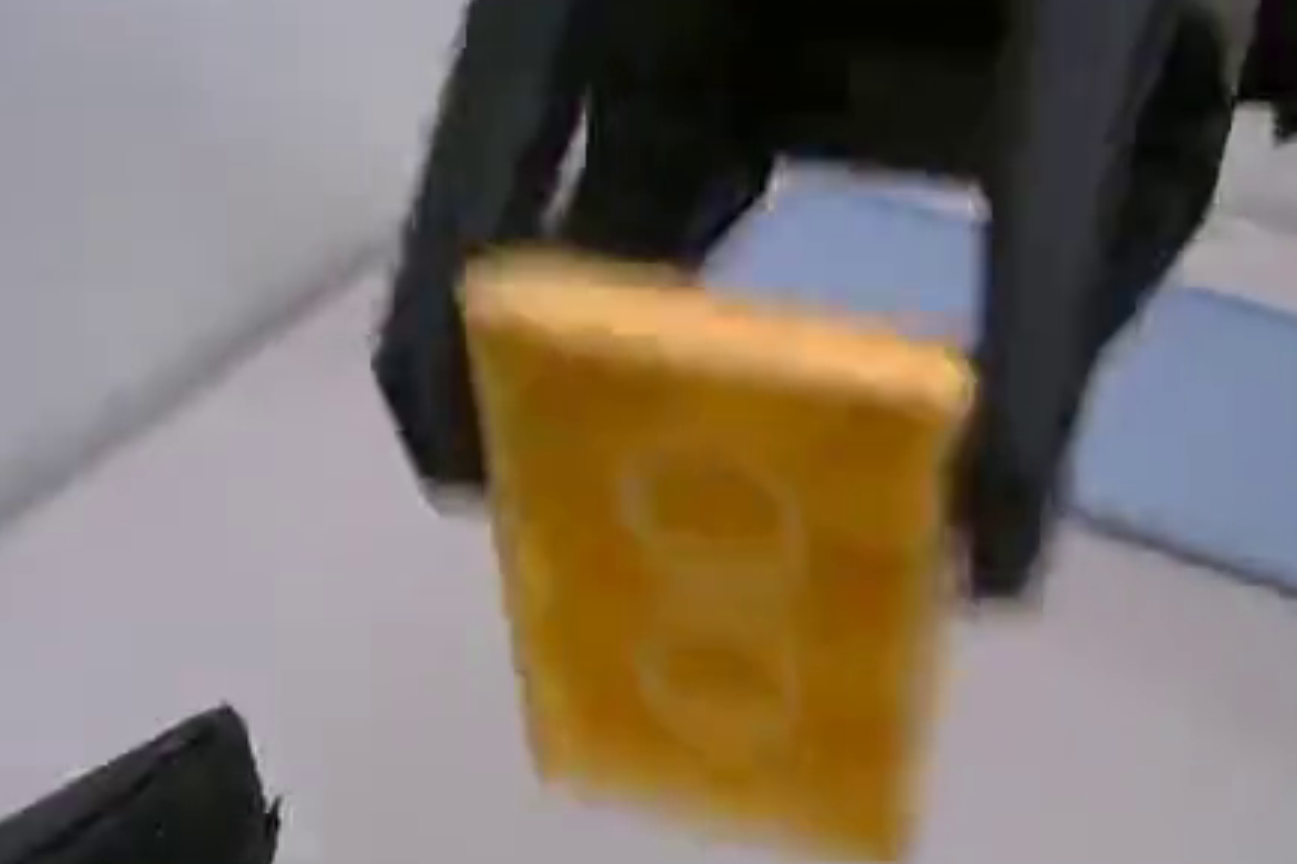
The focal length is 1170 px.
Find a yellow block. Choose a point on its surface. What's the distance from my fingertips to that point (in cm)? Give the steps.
Where the fingertips would meet: at (832, 769), depth ≈ 9.5 cm
Yellow block: at (715, 560), depth ≈ 7.7 cm
Forward = object depth - fingertip depth = 7.7 - 9.5 = -1.8 cm
Right of the fingertips ≈ -0.8 cm
Down from the fingertips ≈ -2.0 cm
Straight-line distance = sqrt(forward^2 + right^2 + down^2) = sqrt((-1.8)^2 + (-0.8)^2 + (-2.0)^2) = 2.8 cm
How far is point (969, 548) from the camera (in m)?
0.072
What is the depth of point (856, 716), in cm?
8.3
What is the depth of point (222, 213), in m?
0.525
